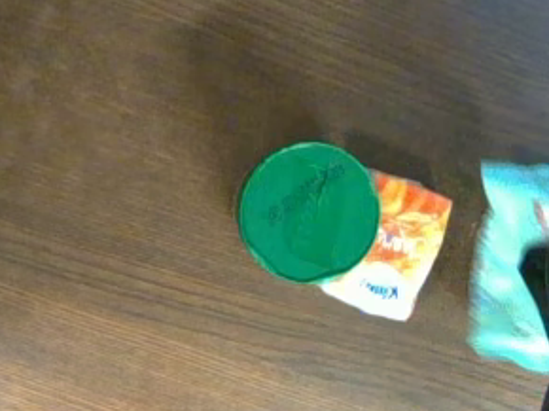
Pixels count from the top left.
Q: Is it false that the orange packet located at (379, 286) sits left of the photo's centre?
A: yes
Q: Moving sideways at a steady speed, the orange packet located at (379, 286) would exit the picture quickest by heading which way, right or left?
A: right
